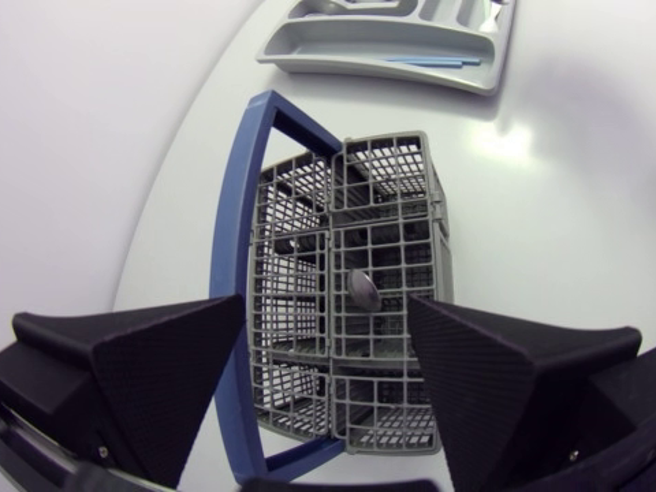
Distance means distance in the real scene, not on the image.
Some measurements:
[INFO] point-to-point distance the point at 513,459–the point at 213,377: 8.0 cm
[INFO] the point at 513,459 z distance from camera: 3.9 cm
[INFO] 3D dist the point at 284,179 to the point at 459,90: 23.7 cm
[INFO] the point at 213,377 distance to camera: 8.3 cm
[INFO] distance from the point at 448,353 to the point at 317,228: 15.4 cm
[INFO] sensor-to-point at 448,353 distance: 7.2 cm
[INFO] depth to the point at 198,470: 39.1 cm
